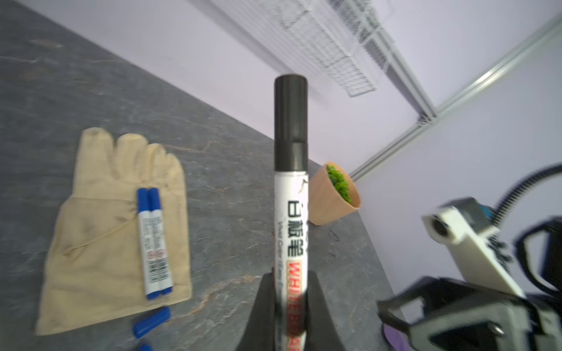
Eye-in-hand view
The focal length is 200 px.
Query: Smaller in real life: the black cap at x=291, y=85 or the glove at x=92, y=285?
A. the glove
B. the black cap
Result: B
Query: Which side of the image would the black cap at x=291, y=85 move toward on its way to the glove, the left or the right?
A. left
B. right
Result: A
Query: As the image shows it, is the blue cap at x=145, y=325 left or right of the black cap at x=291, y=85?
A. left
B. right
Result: A
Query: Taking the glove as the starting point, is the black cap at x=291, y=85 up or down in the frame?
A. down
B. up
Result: B
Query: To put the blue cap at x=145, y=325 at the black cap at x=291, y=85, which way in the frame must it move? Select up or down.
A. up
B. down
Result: A
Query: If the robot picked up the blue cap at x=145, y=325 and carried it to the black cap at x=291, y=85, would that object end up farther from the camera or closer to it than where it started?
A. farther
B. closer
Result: B
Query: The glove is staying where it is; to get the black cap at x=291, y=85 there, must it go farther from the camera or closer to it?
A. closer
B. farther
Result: B
